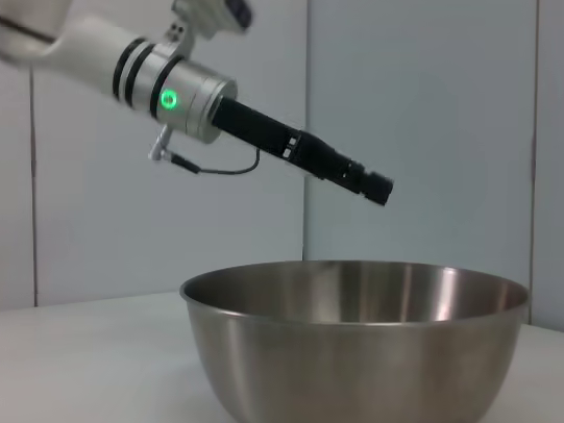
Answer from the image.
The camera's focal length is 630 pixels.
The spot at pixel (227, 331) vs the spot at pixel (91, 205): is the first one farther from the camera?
No
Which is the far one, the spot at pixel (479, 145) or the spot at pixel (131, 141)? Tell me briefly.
Probably the spot at pixel (131, 141).
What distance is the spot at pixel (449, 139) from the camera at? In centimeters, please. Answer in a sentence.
Its depth is about 79.2 centimeters.
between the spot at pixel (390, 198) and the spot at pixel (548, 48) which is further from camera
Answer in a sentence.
The spot at pixel (390, 198) is the more distant one.
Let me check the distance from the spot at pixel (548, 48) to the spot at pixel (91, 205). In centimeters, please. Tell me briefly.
About 59.0 centimeters, straight-line.
